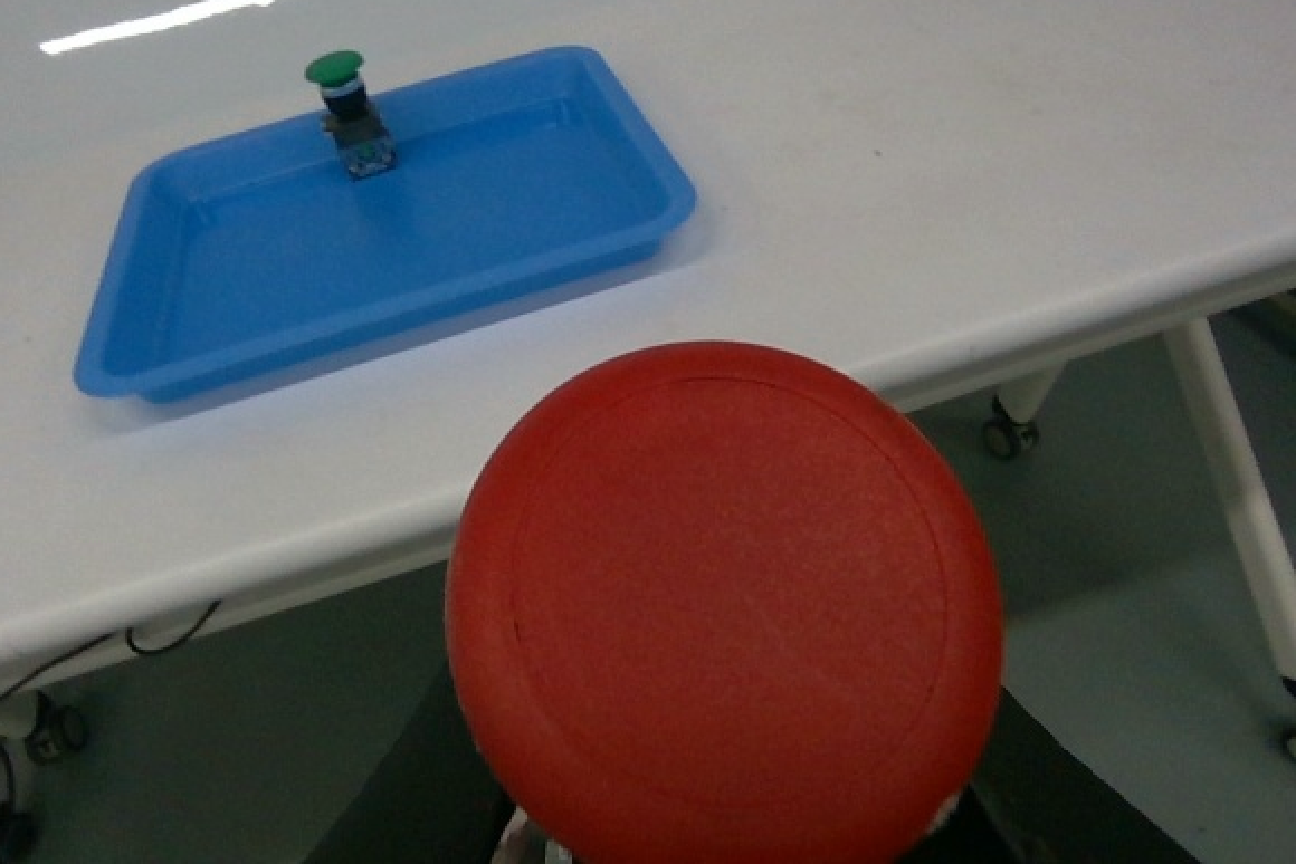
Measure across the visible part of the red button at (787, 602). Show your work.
Real span ≈ 4.0 cm
Edge pixels: (445, 602), (999, 602)
Span in pixels = 999 - 445 = 554 px
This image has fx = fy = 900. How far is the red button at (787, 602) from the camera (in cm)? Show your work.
Distance = focal length × real span / span in pixels = 900 × 4.0 / 554 = 6.5 cm
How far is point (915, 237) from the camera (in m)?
0.467
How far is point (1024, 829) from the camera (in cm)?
6.1
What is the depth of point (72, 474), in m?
0.439
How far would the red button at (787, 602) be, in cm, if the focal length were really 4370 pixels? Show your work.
Distance = focal length × real span / span in pixels = 4370 × 4.0 / 554 = 31.6 cm
